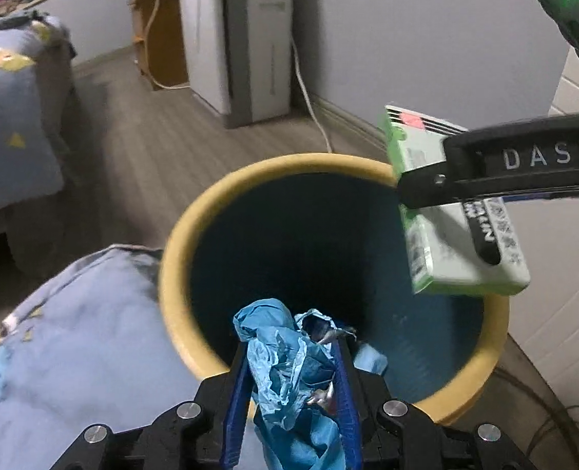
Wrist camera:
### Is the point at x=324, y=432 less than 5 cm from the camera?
No.

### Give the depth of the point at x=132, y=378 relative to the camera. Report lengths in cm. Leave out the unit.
17.1

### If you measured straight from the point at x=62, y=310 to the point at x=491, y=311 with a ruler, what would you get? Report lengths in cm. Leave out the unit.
33.2

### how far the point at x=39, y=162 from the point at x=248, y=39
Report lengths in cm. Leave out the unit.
62.9

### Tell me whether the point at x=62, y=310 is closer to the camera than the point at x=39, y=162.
Yes.

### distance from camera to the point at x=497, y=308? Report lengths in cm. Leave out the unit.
18.5

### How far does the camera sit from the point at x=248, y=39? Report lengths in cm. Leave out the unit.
76.6

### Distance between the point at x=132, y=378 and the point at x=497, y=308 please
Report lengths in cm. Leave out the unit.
25.5

